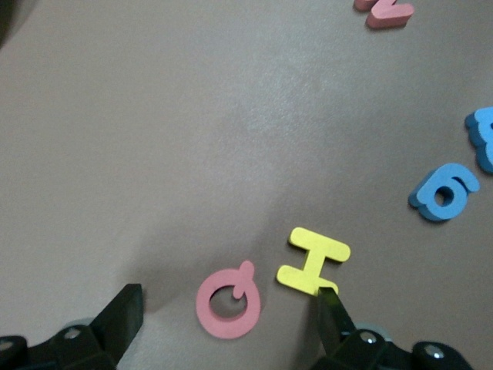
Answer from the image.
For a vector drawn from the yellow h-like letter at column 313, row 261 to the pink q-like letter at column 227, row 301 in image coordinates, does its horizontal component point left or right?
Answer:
Left
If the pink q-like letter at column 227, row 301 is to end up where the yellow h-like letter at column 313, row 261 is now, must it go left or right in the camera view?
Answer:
Right
